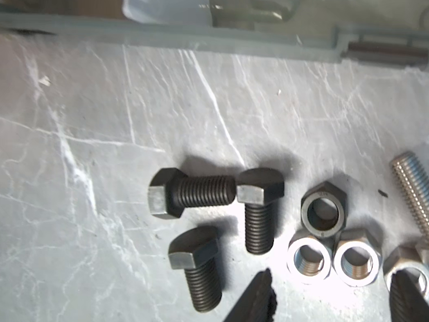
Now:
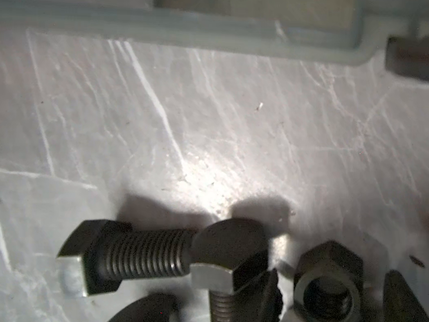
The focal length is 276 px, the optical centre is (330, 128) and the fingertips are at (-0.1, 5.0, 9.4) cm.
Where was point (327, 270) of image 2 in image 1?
[321, 195]
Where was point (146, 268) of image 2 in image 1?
[204, 198]
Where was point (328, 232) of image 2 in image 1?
[323, 176]
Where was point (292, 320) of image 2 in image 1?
[299, 233]
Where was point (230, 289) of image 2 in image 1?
[261, 201]
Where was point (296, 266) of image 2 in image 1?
[302, 198]
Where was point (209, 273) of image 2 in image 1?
[249, 191]
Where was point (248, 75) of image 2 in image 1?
[272, 72]
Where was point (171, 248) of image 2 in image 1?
[220, 184]
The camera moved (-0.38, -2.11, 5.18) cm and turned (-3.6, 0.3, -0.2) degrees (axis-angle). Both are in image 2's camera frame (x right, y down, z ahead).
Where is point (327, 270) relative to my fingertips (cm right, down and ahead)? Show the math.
Same point in image 1: (321, 195)
Lens distortion: small
Corrected for the turn = (321, 195) rotated by (3.6, -0.3, 0.2) degrees = (319, 177)
Parallax in y = 177 - 270 = -93 px
Pixels from centre = 177 - 128 = 49 px
Depth = (focal length * move down - pixels from centre * move ahead) / parallax = (276 * (-2.11) - 49 * 5.18) / (-93) = (-582.36 - 253.82) / (-93) = -836.18 / (-93) = 9.0 cm
Right of the camera ≈ -0.1 cm
Down from the camera ≈ 4.3 cm
Offset = (right, down, depth) - fingertips = (-0.1, 4.3, 9.0) - (-0.1, 5.0, 9.4) = (0.0, -0.7, -0.4) cm
Between the fingers? yes
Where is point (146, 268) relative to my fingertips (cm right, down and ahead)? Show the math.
Same point in image 1: (204, 198)
Lens distortion: small
Corrected for the turn = (204, 198) rotated by (3.6, -0.3, 0.2) degrees = (204, 180)
Parallax in y = 180 - 268 = -88 px
Pixels from centre = 180 - 128 = 52 px
Depth = (focal length * move down - pixels from centre * move ahead) / parallax = (276 * (-2.11) - 52 * 5.18) / (-88) = (-582.36 - 269.36) / (-88) = -851.72 / (-88) = 9.7 cm
Right of the camera ≈ -6.5 cm
Down from the camera ≈ 4.6 cm
Offset = (right, down, depth) - fingertips = (-6.5, 4.6, 9.7) - (-0.1, 5.0, 9.4) = (-6.4, -0.4, 0.3) cm
Between the fingers? no
